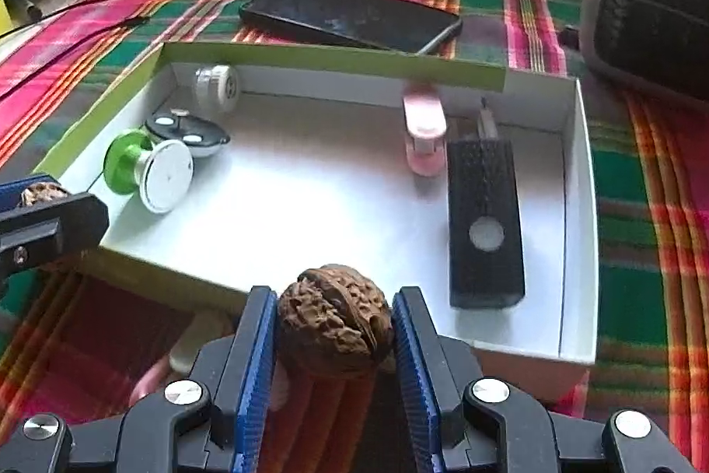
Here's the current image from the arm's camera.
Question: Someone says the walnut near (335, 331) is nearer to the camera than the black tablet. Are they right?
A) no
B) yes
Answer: B)

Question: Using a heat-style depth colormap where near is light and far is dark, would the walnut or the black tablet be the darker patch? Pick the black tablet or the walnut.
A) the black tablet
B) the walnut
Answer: A)

